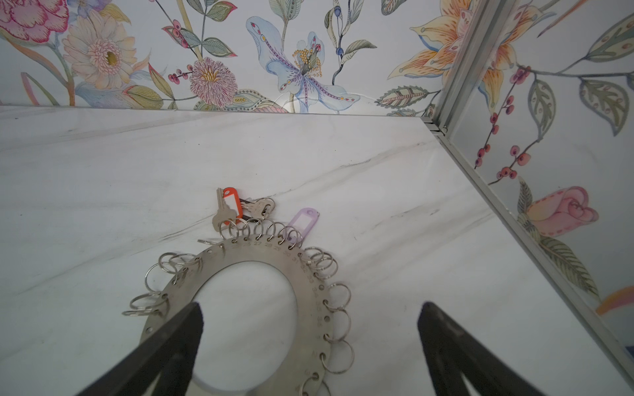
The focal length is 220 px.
please estimate depth for the point at 365,160
12.9 in.
Guess how far the point at 314,263 is from the lens.
8.1 in.
What's the range from the camera to the point at 508,236?
9.3 in.
